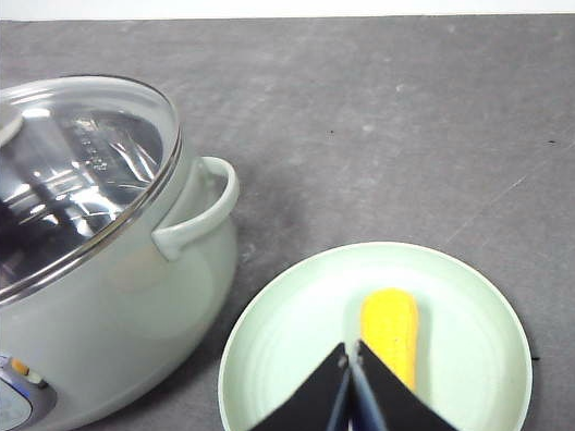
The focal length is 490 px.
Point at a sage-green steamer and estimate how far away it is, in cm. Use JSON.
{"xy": [135, 294], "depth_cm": 28.4}
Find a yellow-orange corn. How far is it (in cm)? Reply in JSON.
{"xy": [390, 329], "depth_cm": 31.5}
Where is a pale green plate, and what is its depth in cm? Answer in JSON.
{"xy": [278, 327], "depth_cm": 36.7}
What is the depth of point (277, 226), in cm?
45.5
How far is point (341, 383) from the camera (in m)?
0.105
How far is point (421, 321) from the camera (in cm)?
36.0
